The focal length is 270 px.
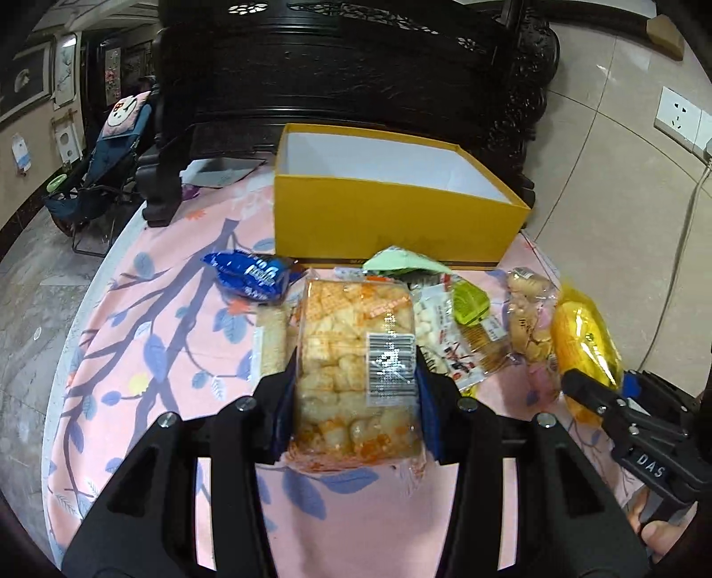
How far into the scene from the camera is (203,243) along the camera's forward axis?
0.325m

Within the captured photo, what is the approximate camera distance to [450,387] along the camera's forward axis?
0.085m

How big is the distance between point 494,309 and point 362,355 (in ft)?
0.979

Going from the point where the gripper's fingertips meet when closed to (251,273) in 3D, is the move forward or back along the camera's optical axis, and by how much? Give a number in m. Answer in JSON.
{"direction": "forward", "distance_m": 0.103}

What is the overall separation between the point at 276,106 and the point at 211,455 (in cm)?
53.8

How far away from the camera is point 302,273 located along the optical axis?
1.032ft

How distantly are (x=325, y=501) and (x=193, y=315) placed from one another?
0.729 ft

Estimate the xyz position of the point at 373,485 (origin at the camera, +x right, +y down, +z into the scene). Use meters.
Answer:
(0.014, 0.161, 0.173)

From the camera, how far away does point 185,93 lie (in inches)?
12.55

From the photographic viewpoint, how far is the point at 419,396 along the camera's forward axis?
3.48 inches

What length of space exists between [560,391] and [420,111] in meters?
0.544

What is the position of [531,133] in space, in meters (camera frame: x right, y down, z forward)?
(0.341, -0.289, 0.388)

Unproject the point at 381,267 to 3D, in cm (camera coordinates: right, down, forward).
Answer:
(2.5, -1.5, 26.2)

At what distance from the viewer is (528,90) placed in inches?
14.03

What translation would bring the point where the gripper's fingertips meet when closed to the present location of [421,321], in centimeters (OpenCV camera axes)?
(6.2, 0.1, 11.7)

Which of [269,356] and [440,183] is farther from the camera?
[440,183]

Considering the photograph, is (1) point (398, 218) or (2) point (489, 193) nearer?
(1) point (398, 218)

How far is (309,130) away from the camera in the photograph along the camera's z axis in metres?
0.401

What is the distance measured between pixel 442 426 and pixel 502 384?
0.240m

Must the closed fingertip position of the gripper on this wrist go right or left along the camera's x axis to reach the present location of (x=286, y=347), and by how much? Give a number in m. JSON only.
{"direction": "left", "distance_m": 0.060}

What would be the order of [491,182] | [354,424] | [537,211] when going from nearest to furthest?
[354,424] < [491,182] < [537,211]

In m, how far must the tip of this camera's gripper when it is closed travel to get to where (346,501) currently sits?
0.138

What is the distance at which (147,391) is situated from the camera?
18.5 cm

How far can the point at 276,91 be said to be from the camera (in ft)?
1.310

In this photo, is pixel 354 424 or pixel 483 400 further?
pixel 483 400

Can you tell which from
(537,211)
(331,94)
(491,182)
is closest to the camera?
(491,182)

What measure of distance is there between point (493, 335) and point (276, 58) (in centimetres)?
54.7
